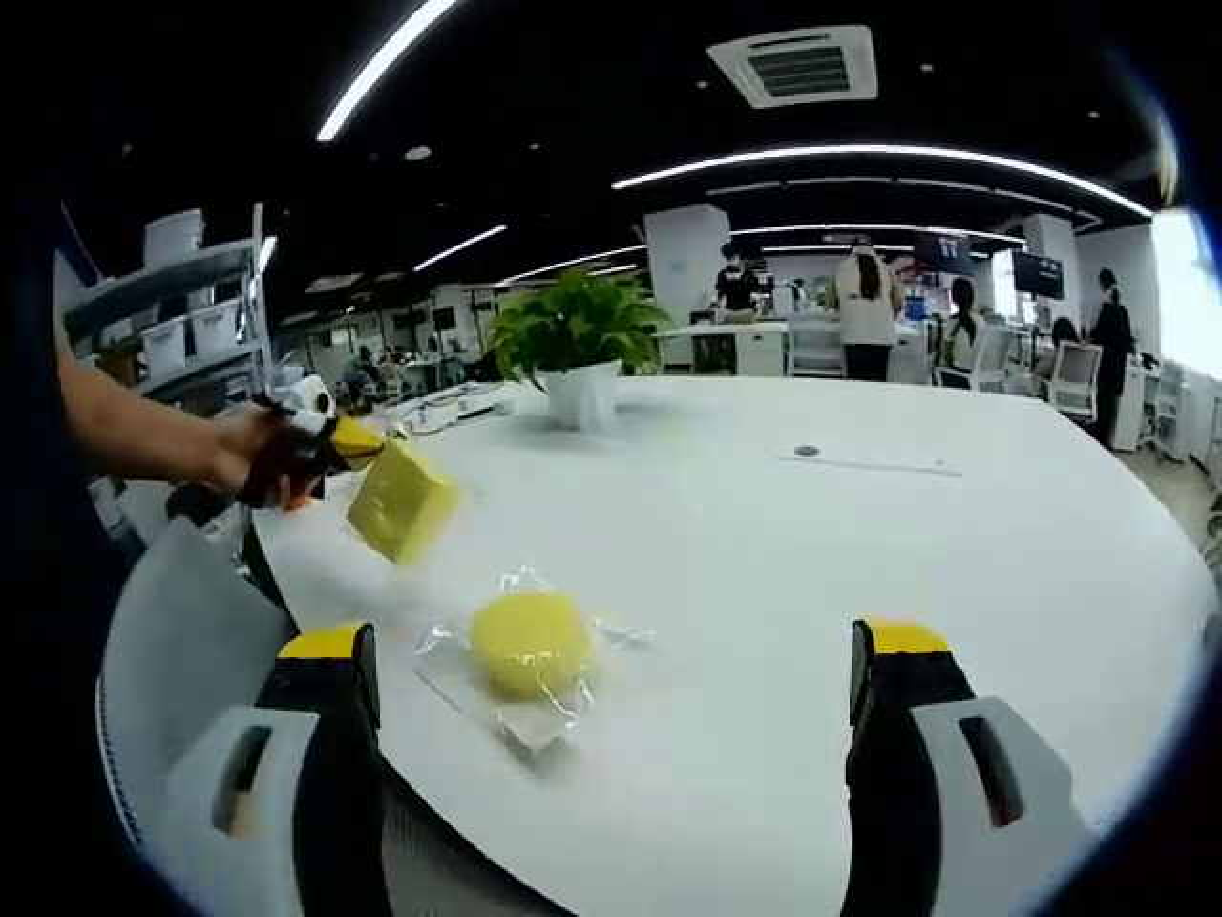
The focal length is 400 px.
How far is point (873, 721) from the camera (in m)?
0.053
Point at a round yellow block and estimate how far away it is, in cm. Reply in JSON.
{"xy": [531, 640], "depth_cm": 23.7}
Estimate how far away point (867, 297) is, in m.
2.104
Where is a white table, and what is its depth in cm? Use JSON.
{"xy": [917, 554], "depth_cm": 29.0}
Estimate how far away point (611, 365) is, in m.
0.784
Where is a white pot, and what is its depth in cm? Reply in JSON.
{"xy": [585, 400], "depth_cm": 79.1}
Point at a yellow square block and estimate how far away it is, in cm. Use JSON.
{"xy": [401, 501], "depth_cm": 27.7}
